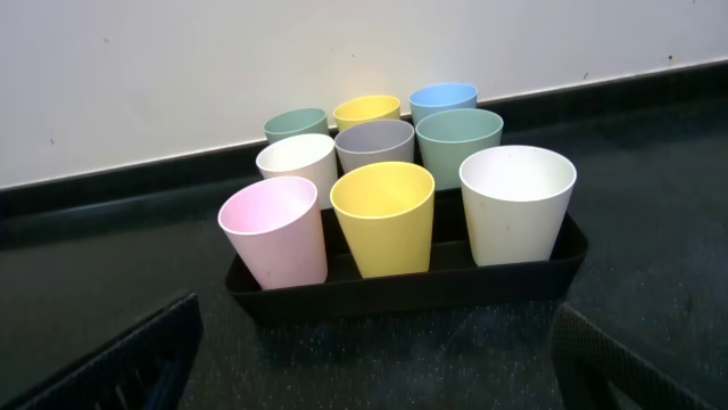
Q: After exchanging the two side halves of this picture, would the left half contain the white cup at column 516, row 177?
A: yes
Q: A tight bounding box around the white cup at column 516, row 177 must grow to also include the yellow cup at column 382, row 194. Which side edge has to be pushed outward, the left or right one?
A: left
Q: Suppose a tracker confused the two and placed the yellow cup at column 382, row 194 at the pink cup at column 269, row 216's location. In the image, is its error toward the left or right?
A: left
